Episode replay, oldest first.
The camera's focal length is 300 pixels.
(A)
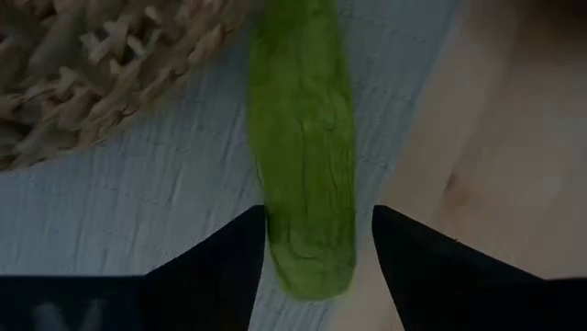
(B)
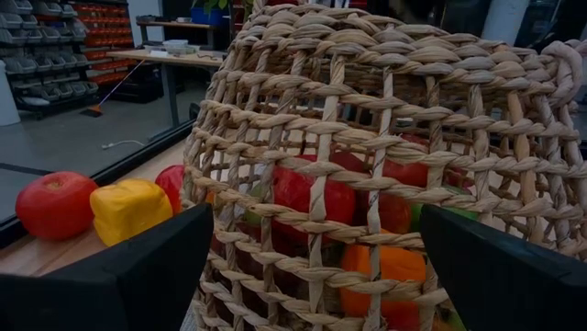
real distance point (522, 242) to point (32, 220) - 16.2 inches
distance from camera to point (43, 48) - 137.8 inches
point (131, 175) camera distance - 18.9 inches
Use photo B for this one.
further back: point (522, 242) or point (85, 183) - Point (85, 183)
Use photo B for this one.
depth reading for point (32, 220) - 12.2 inches
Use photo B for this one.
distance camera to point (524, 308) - 2.6 inches
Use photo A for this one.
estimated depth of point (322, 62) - 4.3 inches
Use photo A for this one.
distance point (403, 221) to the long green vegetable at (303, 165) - 1.6 inches
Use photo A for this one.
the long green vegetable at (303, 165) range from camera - 4.4 inches
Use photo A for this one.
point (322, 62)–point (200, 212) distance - 3.5 inches
